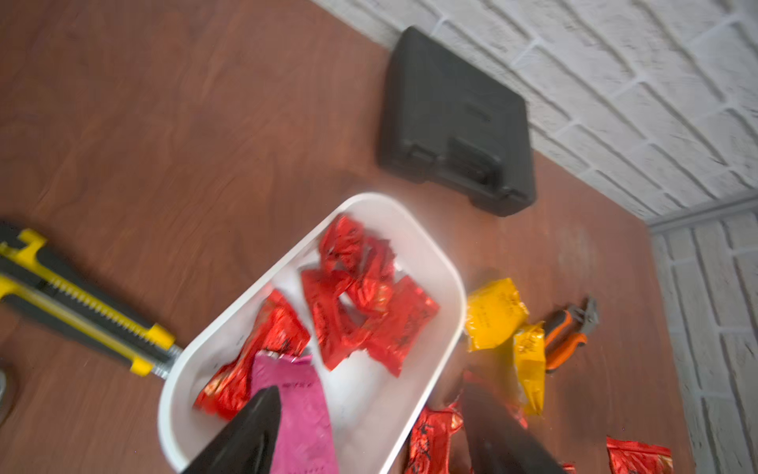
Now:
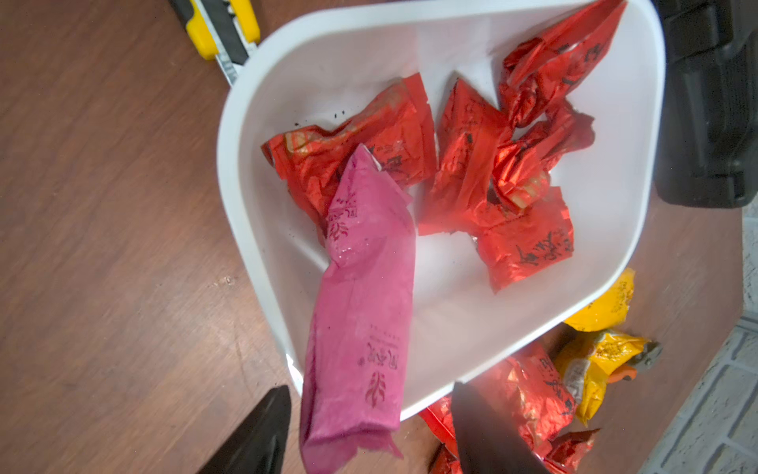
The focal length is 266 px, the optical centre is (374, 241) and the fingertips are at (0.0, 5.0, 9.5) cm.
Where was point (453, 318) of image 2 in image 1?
[382, 412]
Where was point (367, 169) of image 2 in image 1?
[264, 367]
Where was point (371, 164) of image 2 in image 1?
[267, 360]
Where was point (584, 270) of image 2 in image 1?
[445, 320]
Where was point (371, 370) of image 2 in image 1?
out of view
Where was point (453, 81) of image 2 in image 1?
[300, 273]
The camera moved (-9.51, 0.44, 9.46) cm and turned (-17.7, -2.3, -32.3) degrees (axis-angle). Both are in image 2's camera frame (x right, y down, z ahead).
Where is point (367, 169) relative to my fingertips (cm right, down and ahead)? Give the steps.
In image 1: (264, 367)
Lens distortion: small
Corrected for the turn = (264, 367) rotated by (17.7, 2.3, 32.3) degrees = (257, 212)
Shift in x = 257 - 367 = -110 px
Pixels from centre = 257 - 374 = -117 px
Depth = (focal length · move right - pixels from centre · move ahead) / shift = (266 · (-9.51) - (-117) · 9.46) / (-110) = (-2529.66 - (-1106.82)) / (-110) = -1422.84 / (-110) = 12.9 cm
Right of the camera ≈ -0.3 cm
Down from the camera ≈ -3.3 cm
From the fingertips = (right, down, depth) - fingertips = (-0.3, -3.3, 12.9) - (0.0, 5.0, 9.5) = (-0.3, -8.3, 3.4) cm
Between the fingers? no
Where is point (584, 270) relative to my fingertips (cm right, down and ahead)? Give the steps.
In image 1: (445, 320)
Lens distortion: small
Corrected for the turn = (445, 320) rotated by (17.7, 2.3, 32.3) degrees = (423, 267)
Shift in x = 423 - 584 = -161 px
Pixels from centre = 423 - 374 = 49 px
Depth = (focal length · move right - pixels from centre · move ahead) / shift = (266 · (-9.51) - 49 · 9.46) / (-161) = (-2529.66 - 463.54) / (-161) = -2993.2 / (-161) = 18.6 cm
Right of the camera ≈ 14.8 cm
Down from the camera ≈ 1.9 cm
From the fingertips = (right, down, depth) - fingertips = (14.8, 1.9, 18.6) - (0.0, 5.0, 9.5) = (14.8, -3.1, 9.1) cm
Between the fingers? no
